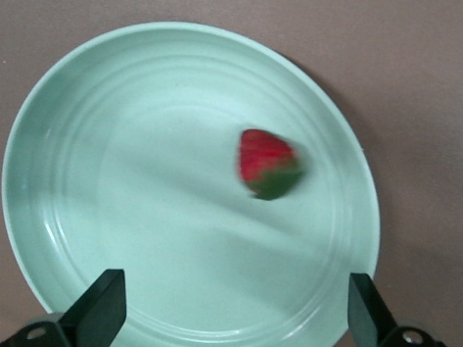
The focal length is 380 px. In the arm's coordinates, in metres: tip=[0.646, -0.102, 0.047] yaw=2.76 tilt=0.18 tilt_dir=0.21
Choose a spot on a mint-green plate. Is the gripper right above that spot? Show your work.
Mint-green plate: at (119, 179)
Going straight down, the gripper lands at: (255, 246)
Error right in the picture ≈ -0.078 m
Error up in the picture ≈ 0.036 m
Picture right, in the arm's axes = (cos(yaw), sin(yaw)) = (cos(2.76), sin(2.76)) = (-0.928, 0.372)
Picture up, in the arm's axes = (-sin(yaw), cos(yaw)) = (-0.372, -0.928)
Move = error right × picture right + error up × picture up = -0.078 × (-0.928, 0.372) + 0.036 × (-0.372, -0.928) = (0.059, -0.062) m
Goal = tip + move = (0.646, -0.102) + (0.059, -0.062) = (0.705, -0.164) m
Distance to move = √(0.059² + (-0.062)²) = 0.086 m
Lined up (within 0.02 m)? 0.086 ≥ 0.02, so no
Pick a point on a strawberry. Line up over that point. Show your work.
Strawberry: at (270, 170)
Going straight down, the gripper lands at: (255, 246)
Error right in the picture ≈ 0.013 m
Error up in the picture ≈ 0.051 m
Picture right, in the arm's axes = (cos(yaw), sin(yaw)) = (cos(2.76), sin(2.76)) = (-0.928, 0.372)
Picture up, in the arm's axes = (-sin(yaw), cos(yaw)) = (-0.372, -0.928)
Move = error right × picture right + error up × picture up = 0.013 × (-0.928, 0.372) + 0.051 × (-0.372, -0.928) = (-0.031, -0.042) m
Goal = tip + move = (0.646, -0.102) + (-0.031, -0.042) = (0.615, -0.144) m
Distance to move = √((-0.031)² + (-0.042)²) = 0.052 m
Lined up before the move (within 0.02 m)? 0.052 ≥ 0.02, so no
